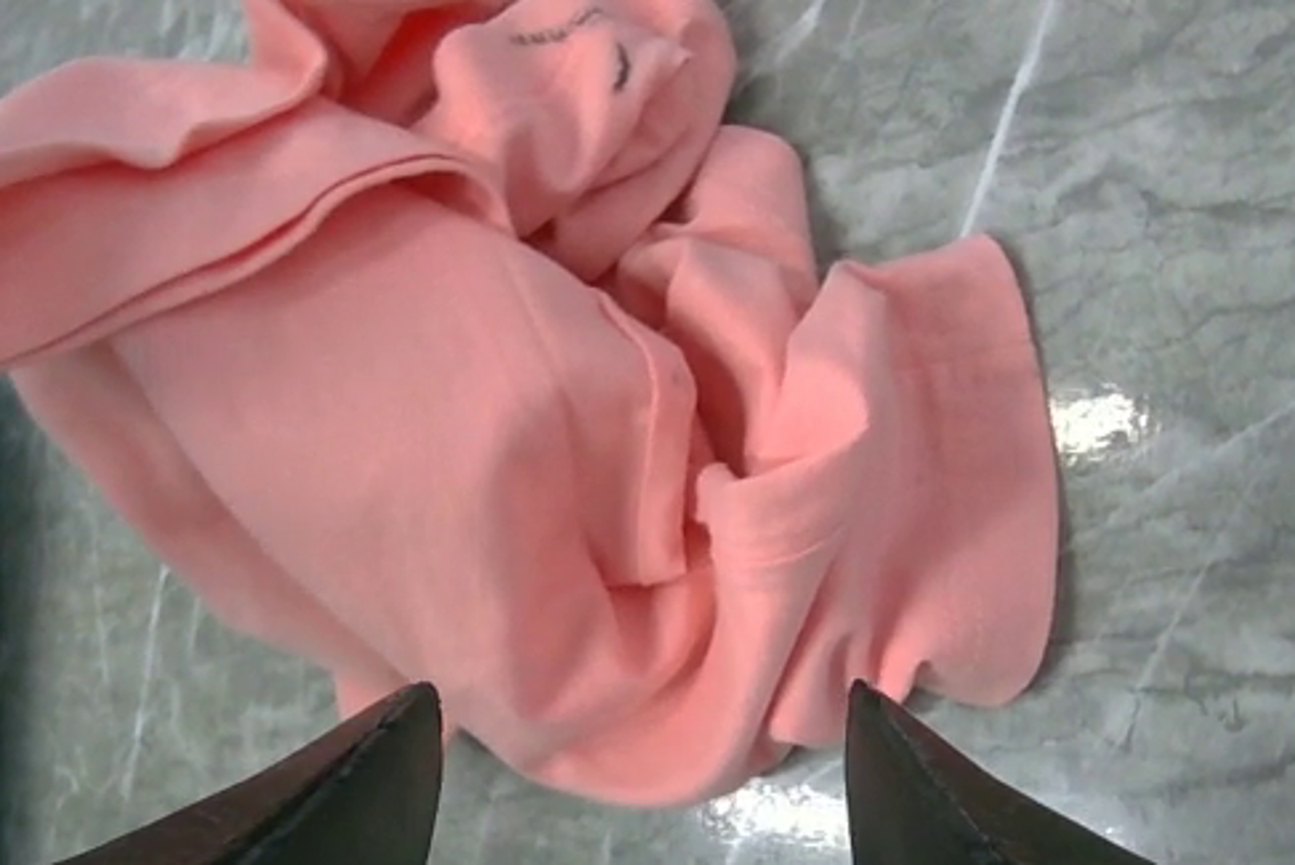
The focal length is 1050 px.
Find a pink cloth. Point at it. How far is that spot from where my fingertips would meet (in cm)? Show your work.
Where the fingertips would meet: pixel (638, 716), depth ~ 14.9 cm
Pink cloth: pixel (450, 344), depth ~ 21.7 cm
Forward = object depth - fingertip depth = 21.7 - 14.9 = 6.8 cm
Right of the fingertips ~ -4.2 cm
Down from the fingertips ~ -6.9 cm
Distance = sqrt(forward**2 + right**2 + down**2) = sqrt(6.8**2 + (-4.2)**2 + (-6.9)**2) = 10.6 cm
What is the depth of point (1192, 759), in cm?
20.7
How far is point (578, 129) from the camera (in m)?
0.24
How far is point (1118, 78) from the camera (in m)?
0.21
